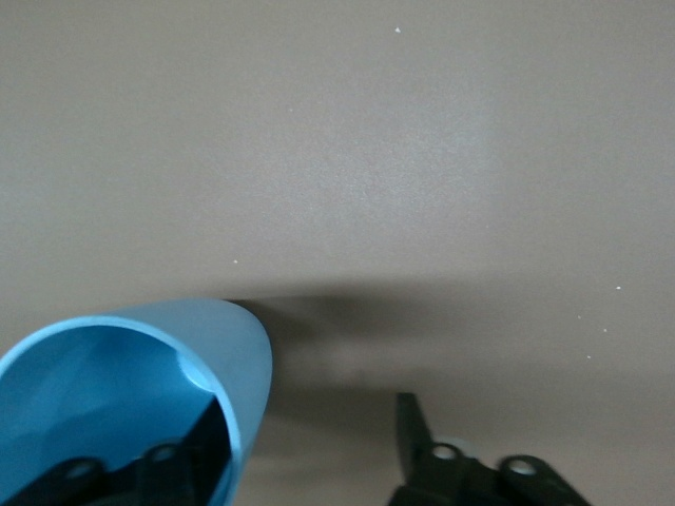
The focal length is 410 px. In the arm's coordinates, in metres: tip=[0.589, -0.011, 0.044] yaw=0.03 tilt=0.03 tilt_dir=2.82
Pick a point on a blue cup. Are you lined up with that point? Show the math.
Blue cup: at (109, 385)
Spot straight below the gripper: (323, 373)
Offset right in the picture ~ -0.087 m
Offset up in the picture ~ 0.011 m (measured parallel to the ground, though from here the point appears below the landing spot)
Picture right, in the arm's axes = (cos(yaw), sin(yaw)) = (cos(0.03), sin(0.03)) = (1.000, 0.030)
Picture up, in the arm's axes = (-sin(yaw), cos(yaw)) = (-0.030, 1.000)
Move = offset right * picture right + offset up * picture up = -0.087 * (1.000, 0.030) + 0.011 * (-0.030, 1.000) = (-0.087, 0.008) m
New position = tip + move = (0.589, -0.011) + (-0.087, 0.008) = (0.502, -0.003) m
Distance to move = sqrt((-0.087)**2 + 0.008**2) = 0.087 m
Lined up (within 0.02 m)? 0.087 >= 0.02, so no
